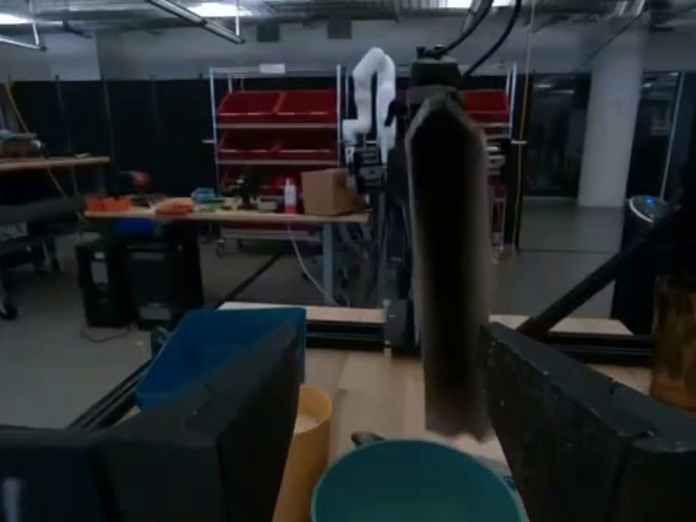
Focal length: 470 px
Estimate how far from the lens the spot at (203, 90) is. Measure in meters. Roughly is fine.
4.12 m or so.
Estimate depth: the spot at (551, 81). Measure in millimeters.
Estimated at 4667 mm.
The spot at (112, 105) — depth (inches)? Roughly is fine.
164 in from the camera.
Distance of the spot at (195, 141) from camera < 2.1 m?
No
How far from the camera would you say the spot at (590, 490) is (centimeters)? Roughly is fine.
Depth: 6 cm.
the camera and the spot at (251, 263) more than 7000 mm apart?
No
